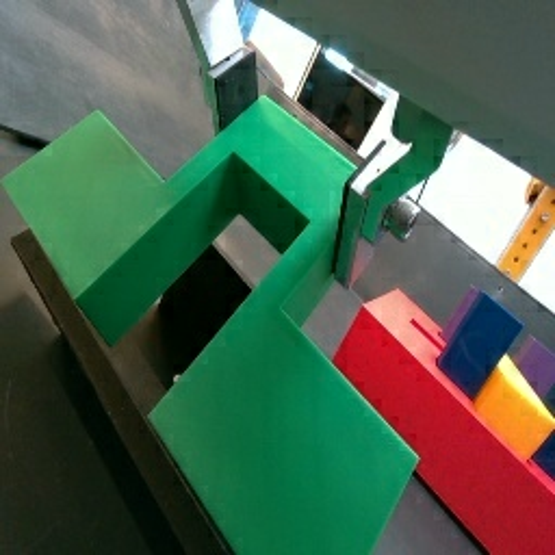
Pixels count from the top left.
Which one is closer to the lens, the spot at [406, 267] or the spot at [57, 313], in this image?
The spot at [57, 313].
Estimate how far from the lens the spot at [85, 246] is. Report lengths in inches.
4.8 in.
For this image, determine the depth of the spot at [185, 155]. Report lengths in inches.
15.2 in.
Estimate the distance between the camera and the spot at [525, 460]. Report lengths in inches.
8.8 in.
